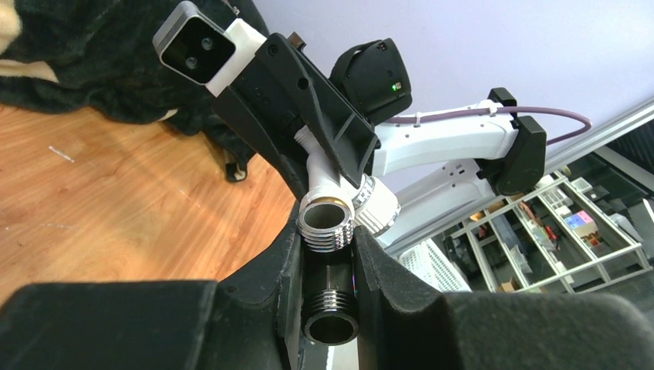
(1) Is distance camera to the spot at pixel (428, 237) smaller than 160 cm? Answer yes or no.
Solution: yes
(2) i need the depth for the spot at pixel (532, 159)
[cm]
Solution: 40.4 cm
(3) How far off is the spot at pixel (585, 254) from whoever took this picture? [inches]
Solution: 146.2 in
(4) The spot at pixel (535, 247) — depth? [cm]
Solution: 413.1 cm
